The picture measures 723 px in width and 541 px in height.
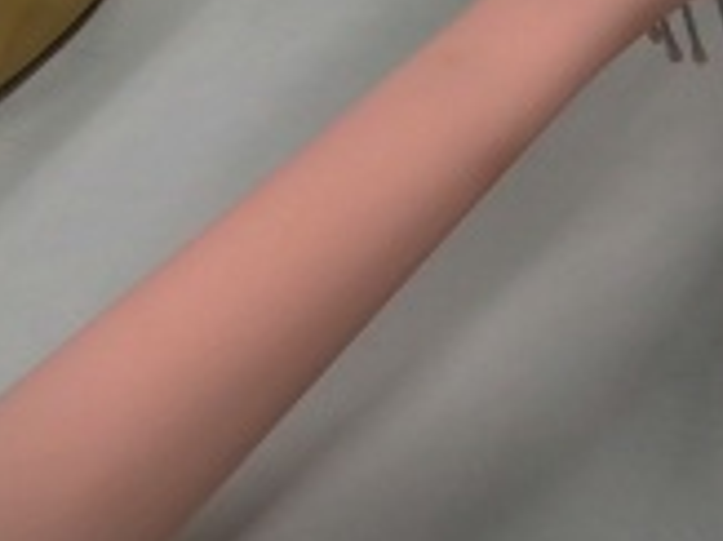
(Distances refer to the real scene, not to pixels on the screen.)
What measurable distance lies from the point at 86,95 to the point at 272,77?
4.9 centimetres

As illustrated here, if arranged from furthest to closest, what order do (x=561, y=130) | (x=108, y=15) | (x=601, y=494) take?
(x=108, y=15), (x=561, y=130), (x=601, y=494)

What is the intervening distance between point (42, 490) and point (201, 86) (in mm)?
128

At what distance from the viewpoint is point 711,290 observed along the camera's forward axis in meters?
0.143

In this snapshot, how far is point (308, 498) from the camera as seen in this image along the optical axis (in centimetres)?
13.7

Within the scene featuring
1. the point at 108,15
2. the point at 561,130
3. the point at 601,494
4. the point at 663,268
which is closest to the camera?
the point at 601,494

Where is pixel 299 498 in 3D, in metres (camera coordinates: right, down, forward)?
(-0.009, 0.033, 0.138)

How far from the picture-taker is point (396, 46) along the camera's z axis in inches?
7.91

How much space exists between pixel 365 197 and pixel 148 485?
4.1cm

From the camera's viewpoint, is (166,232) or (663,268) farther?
(166,232)

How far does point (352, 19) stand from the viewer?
0.695 feet

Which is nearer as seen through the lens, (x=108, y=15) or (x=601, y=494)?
(x=601, y=494)

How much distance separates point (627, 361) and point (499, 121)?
1.78 inches

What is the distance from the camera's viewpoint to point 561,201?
6.36 inches

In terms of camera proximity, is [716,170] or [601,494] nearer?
[601,494]

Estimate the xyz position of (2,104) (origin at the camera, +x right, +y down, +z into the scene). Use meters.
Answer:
(-0.090, -0.042, 0.232)

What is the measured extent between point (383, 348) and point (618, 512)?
0.140 ft

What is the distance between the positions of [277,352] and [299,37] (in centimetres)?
12.0

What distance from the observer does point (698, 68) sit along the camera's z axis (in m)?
0.172

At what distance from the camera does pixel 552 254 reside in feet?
0.508

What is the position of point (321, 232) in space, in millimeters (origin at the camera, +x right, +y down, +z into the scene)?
(-5, -4, 110)

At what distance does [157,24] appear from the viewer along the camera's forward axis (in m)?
0.234

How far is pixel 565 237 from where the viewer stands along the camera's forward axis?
0.513 ft
